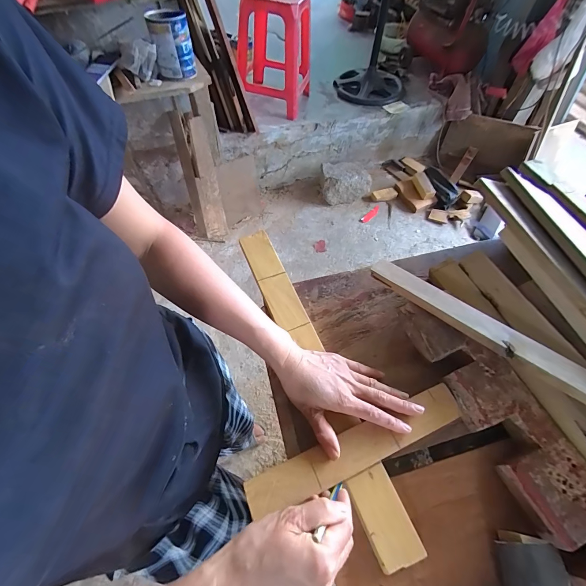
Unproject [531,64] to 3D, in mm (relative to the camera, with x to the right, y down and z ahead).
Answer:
(1251, -1198, 1585)

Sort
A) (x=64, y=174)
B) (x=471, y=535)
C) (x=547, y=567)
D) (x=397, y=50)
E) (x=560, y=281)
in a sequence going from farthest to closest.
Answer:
1. (x=397, y=50)
2. (x=560, y=281)
3. (x=471, y=535)
4. (x=547, y=567)
5. (x=64, y=174)

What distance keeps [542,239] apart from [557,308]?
0.360 ft

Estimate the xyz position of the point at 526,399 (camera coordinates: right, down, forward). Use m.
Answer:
(0.290, 0.133, 0.377)

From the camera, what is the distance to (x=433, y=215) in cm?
176.6

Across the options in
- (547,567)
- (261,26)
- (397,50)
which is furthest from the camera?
(397,50)

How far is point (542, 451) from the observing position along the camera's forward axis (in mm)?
348

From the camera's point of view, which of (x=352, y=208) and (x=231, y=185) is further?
(x=352, y=208)

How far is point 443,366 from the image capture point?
0.421 metres

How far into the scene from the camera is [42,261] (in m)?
0.139

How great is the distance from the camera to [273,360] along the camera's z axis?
360 mm

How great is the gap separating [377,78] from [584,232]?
170.5 cm

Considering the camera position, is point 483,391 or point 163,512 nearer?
point 163,512

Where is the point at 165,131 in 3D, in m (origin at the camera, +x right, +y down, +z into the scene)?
(-0.599, -0.759, 1.425)

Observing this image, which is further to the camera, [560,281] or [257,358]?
[257,358]

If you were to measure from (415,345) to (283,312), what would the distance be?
200mm

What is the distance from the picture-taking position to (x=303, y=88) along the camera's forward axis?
1704 mm

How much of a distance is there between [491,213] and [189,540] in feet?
6.826

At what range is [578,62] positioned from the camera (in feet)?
4.974

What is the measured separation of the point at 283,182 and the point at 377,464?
169.9cm

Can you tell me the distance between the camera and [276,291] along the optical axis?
484 millimetres

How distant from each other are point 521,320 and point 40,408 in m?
0.522

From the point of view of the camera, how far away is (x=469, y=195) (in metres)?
1.753
